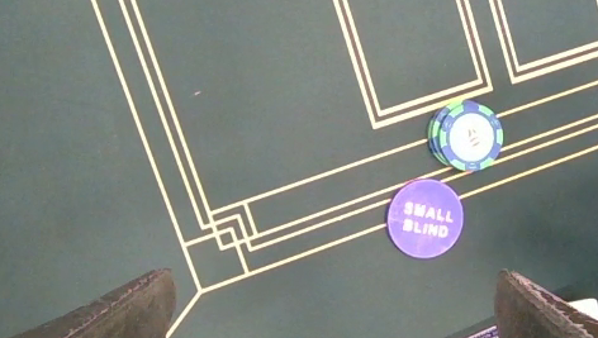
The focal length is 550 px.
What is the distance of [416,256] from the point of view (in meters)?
0.317

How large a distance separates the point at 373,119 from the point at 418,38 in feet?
0.180

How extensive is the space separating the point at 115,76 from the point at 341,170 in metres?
0.131

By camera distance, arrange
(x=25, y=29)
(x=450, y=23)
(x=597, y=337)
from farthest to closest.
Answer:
(x=450, y=23) > (x=25, y=29) > (x=597, y=337)

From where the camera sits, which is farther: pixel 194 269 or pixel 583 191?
pixel 583 191

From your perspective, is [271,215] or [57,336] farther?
[271,215]

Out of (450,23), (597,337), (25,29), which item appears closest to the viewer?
(597,337)

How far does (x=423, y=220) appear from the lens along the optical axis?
317mm

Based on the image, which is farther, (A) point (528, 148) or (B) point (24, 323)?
(A) point (528, 148)

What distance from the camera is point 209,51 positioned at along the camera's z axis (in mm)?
305

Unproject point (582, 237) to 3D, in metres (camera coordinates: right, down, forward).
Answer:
(0.184, 0.044, 0.332)

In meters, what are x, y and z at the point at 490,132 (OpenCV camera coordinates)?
(0.114, -0.022, 0.312)

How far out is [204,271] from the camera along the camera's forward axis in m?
0.309

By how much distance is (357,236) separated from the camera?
1.040 feet

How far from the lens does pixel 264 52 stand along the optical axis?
308 millimetres

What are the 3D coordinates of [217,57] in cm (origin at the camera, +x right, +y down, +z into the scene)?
(-4.3, -6.0, 30.6)

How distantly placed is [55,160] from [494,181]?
248 millimetres

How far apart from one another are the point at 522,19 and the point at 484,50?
32mm

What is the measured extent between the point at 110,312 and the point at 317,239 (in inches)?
8.16

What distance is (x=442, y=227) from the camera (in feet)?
1.043

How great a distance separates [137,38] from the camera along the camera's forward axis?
301 mm

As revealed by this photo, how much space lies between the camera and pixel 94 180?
302mm

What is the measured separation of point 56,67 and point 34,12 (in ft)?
0.096
